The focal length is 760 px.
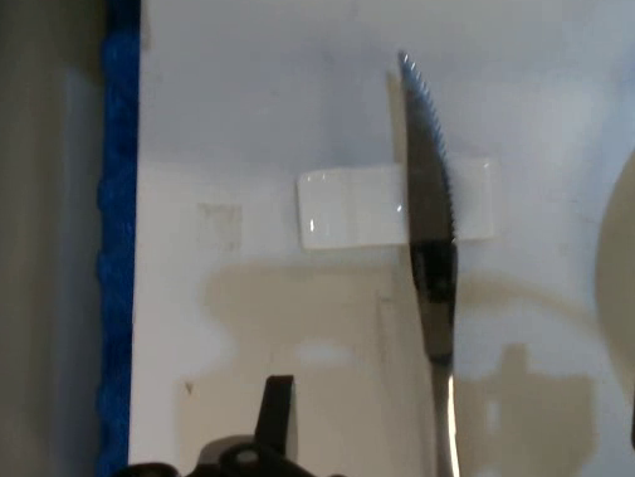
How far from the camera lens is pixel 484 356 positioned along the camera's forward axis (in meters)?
0.292

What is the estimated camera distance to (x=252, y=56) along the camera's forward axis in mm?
304

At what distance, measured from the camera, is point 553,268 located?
28.5cm

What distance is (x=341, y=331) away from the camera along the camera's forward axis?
0.997 ft

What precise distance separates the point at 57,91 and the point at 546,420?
369 millimetres

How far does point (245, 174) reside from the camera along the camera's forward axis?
1.011 feet

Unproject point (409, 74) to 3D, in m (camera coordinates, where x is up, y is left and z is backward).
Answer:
(0.062, -0.035, -0.291)

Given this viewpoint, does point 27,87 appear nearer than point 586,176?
No

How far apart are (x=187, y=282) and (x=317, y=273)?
5.5 centimetres

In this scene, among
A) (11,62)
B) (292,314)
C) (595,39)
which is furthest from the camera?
(11,62)

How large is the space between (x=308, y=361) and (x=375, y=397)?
3.0 cm

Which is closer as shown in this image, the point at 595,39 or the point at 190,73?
the point at 595,39

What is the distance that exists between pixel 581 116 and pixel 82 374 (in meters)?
0.419

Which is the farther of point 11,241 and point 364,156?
point 11,241

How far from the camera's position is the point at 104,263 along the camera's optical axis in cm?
55.4

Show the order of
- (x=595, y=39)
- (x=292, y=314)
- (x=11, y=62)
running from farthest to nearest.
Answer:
(x=11, y=62) > (x=292, y=314) > (x=595, y=39)

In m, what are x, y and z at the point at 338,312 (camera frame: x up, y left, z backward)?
(-0.030, -0.009, -0.303)

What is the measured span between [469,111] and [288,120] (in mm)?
70

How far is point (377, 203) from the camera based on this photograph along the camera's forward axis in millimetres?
291

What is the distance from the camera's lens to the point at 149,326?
32.0 centimetres

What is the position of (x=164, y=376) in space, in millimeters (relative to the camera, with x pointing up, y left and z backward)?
(-59, 65, -321)

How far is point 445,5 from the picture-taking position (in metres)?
0.288

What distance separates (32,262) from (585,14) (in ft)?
1.155
